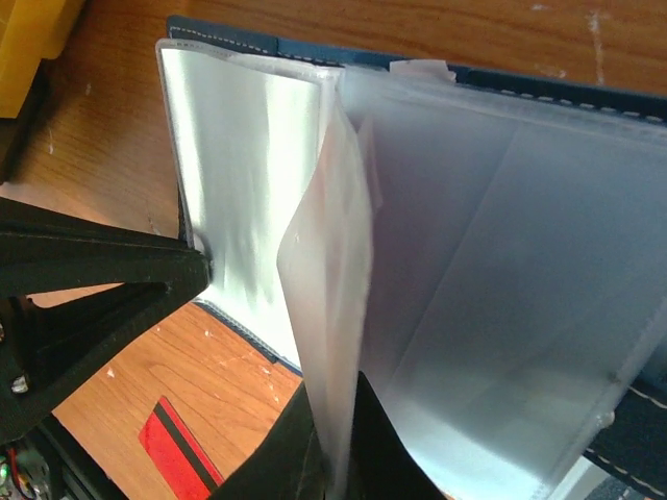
shallower of point (194, 153) and point (127, 61) - point (194, 153)
spatial distance point (127, 61) to point (634, 235) - 176 millimetres
shallower of point (446, 444) and point (608, 439) - point (608, 439)
camera-to-point (665, 360) distance - 80 millimetres
point (634, 235) depth value - 78 millimetres
point-to-point distance point (446, 444)–point (558, 305) - 53 millimetres
camera range to point (558, 305) - 90 millimetres
